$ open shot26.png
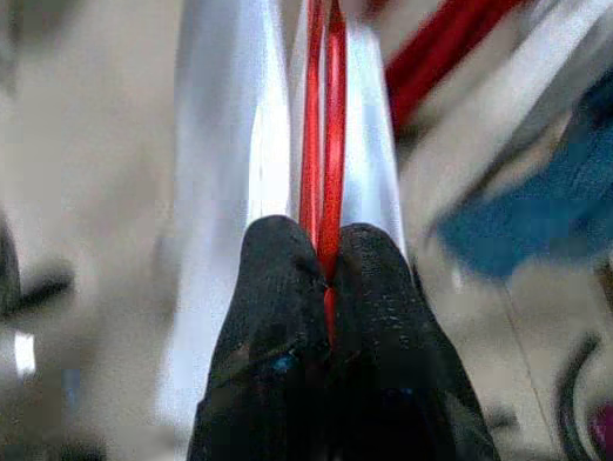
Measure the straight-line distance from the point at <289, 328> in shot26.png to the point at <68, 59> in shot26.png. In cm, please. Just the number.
103.1
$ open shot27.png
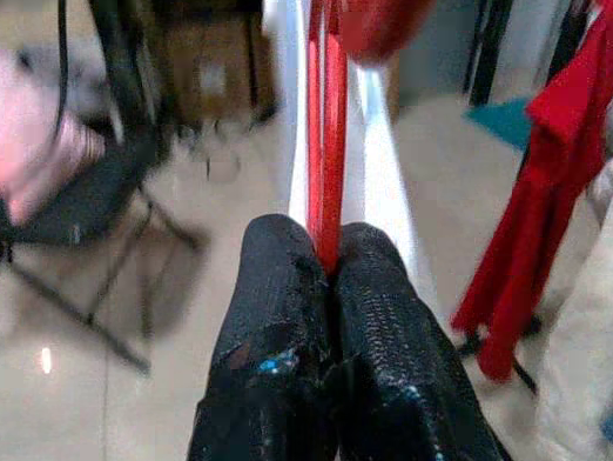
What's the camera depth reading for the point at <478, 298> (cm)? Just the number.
85.0
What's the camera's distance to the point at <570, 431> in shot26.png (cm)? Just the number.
97.9
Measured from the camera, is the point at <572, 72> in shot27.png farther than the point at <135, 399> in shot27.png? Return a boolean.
false
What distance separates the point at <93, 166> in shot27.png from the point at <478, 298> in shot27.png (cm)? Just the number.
75.3
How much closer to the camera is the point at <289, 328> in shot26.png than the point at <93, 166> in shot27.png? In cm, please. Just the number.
83.2
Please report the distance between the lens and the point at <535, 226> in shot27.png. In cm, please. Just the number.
66.3
